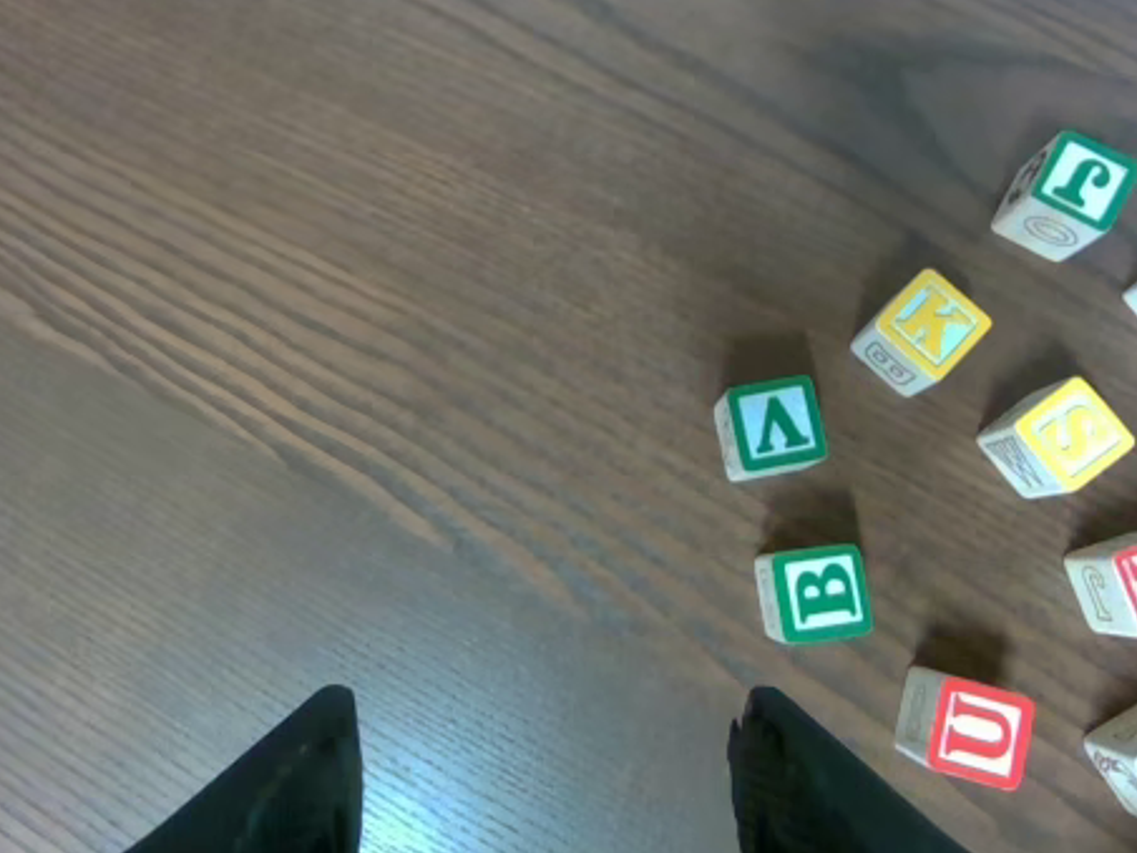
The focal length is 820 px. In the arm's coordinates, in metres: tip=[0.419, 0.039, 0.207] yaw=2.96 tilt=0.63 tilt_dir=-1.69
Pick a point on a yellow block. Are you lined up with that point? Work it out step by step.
Yellow block: pixel (931, 323)
Spot straight below the gripper: (558, 634)
Offset right in the image ~ 0.130 m
Offset up in the image ~ 0.110 m
Image right, in the arm's axes = (cos(yaw), sin(yaw)) = (cos(2.96), sin(2.96)) = (-0.984, 0.181)
Image up, in the arm's axes = (-sin(yaw), cos(yaw)) = (-0.181, -0.984)
Move = offset right * image right + offset up * image up = 0.130 * (-0.984, 0.181) + 0.110 * (-0.181, -0.984) = (-0.148, -0.085) m
New position = tip + move = (0.419, 0.039) + (-0.148, -0.085) = (0.271, -0.046) m
Length of the move = sqrt((-0.148)**2 + (-0.085)**2) = 0.171 m
Lined up (within 0.02 m)? 0.171 >= 0.02, so no
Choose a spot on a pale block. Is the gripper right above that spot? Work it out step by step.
Pale block: pixel (1072, 184)
Spot straight below the gripper: (558, 634)
Offset right in the image ~ 0.183 m
Offset up in the image ~ 0.161 m
Image right, in the arm's axes = (cos(yaw), sin(yaw)) = (cos(2.96), sin(2.96)) = (-0.984, 0.181)
Image up, in the arm's axes = (-sin(yaw), cos(yaw)) = (-0.181, -0.984)
Move = offset right * image right + offset up * image up = 0.183 * (-0.984, 0.181) + 0.161 * (-0.181, -0.984) = (-0.209, -0.125) m
New position = tip + move = (0.419, 0.039) + (-0.209, -0.125) = (0.210, -0.086) m
Length of the move = sqrt((-0.209)**2 + (-0.125)**2) = 0.244 m
Lined up (within 0.02 m)? 0.244 >= 0.02, so no
